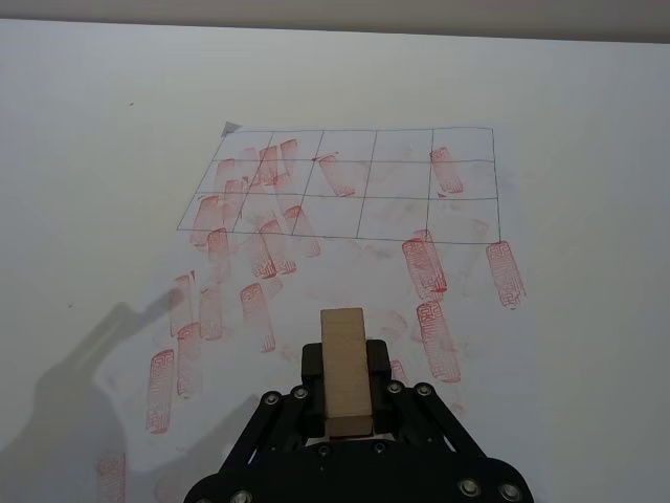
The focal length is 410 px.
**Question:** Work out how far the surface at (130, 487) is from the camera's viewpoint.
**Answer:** Roughly 17.1 cm.

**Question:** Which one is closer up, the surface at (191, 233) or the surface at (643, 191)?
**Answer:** The surface at (643, 191).

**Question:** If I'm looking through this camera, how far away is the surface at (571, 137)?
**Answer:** Roughly 21.8 cm.

